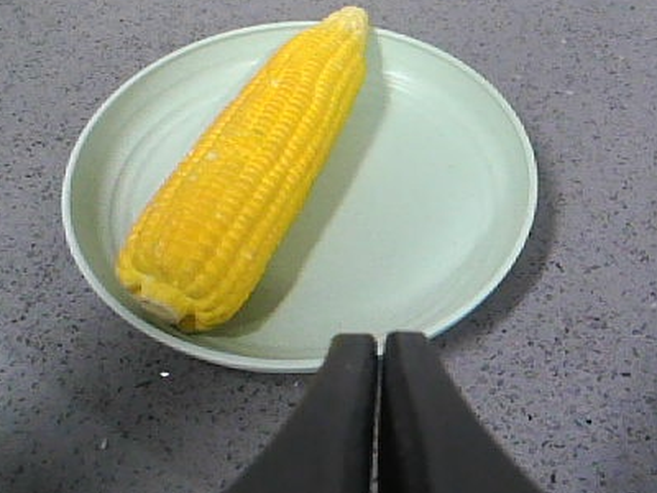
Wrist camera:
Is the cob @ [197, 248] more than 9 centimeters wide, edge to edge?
No.
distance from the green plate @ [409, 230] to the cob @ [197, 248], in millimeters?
My estimate is 84 millimeters.
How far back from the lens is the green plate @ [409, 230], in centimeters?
About 32.1 centimeters from the camera.
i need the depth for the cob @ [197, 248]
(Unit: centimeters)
The camera is 28.1 centimeters from the cob @ [197, 248].
